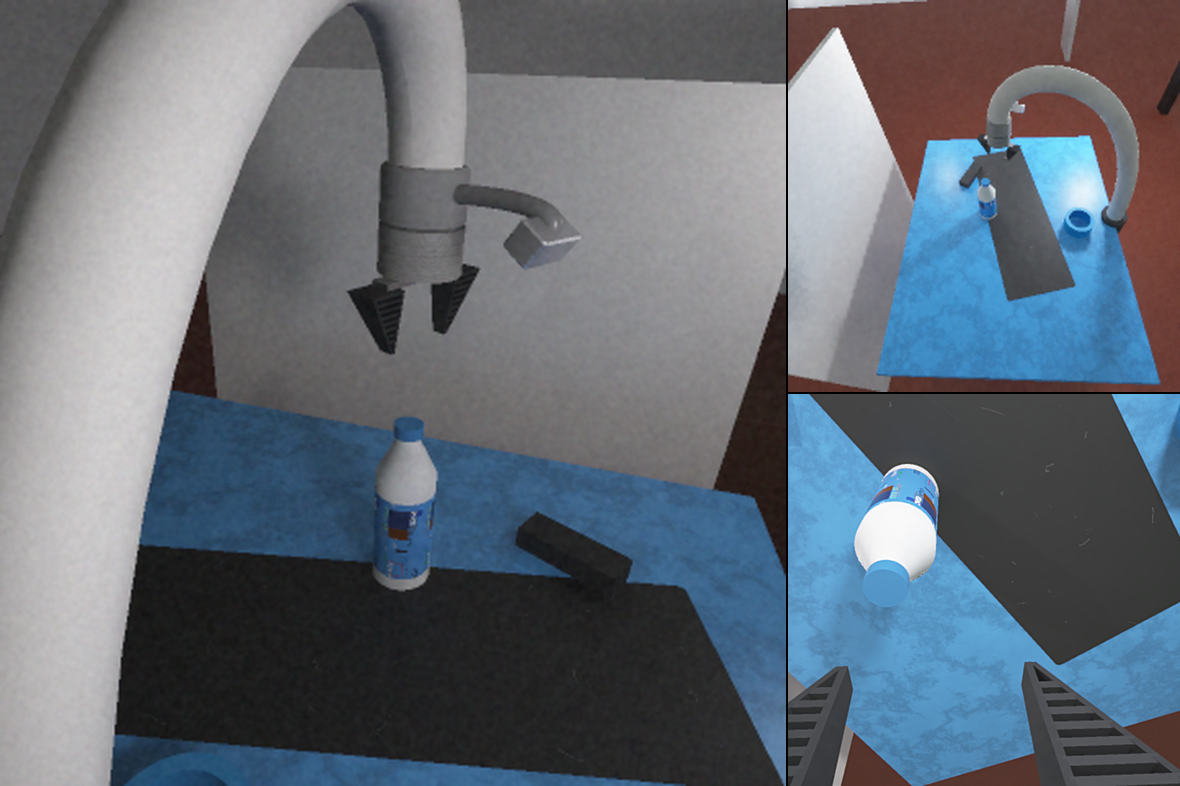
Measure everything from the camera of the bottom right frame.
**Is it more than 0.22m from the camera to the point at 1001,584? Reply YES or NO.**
YES

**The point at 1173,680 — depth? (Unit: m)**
approx. 0.60m

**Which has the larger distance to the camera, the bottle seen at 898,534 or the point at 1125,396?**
the point at 1125,396

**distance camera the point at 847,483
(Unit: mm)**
approx. 375mm

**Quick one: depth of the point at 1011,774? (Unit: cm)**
approx. 208cm

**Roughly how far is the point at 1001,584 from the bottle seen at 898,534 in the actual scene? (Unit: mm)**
approx. 231mm

